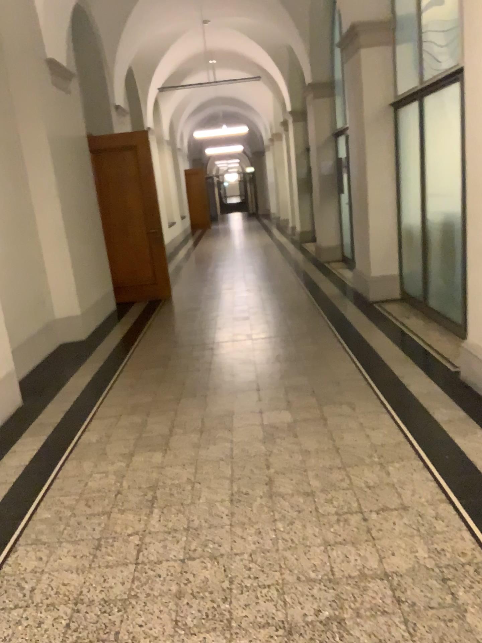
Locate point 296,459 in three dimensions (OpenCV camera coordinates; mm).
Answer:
(300, 774, 2984)

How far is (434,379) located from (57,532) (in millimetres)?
2671

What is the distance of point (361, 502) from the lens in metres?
2.53

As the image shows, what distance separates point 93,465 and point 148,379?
4.52 feet

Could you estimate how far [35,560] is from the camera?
7.77 ft

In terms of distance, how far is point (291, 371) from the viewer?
437cm

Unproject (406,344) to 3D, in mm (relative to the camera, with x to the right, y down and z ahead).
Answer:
(1432, 213, 4688)

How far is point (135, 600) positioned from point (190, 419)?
5.35 ft

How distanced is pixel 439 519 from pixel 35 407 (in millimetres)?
3065

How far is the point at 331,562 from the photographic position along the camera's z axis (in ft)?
7.09

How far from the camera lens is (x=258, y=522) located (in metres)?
2.47

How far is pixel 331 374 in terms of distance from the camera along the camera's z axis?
4.24 m

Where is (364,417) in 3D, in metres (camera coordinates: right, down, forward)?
(0.78, 0.62, 3.44)

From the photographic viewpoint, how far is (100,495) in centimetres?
283

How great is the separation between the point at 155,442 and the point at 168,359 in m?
1.63

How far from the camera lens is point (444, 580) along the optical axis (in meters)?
2.02

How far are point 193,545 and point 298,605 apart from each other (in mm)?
580

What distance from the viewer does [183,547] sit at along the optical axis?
235 centimetres
